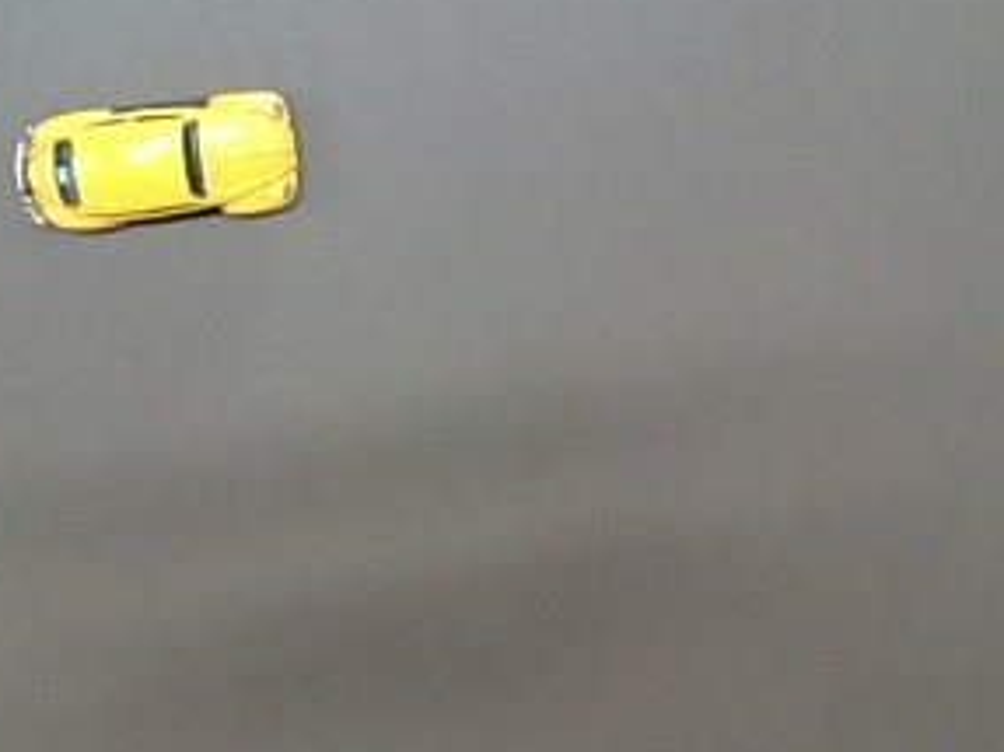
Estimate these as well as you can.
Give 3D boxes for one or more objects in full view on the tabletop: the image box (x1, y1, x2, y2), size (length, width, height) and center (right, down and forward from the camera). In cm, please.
yellow toy car: [14, 91, 301, 234], [11.0, 4.8, 3.0], [-13.6, -8.4, 52.9] cm

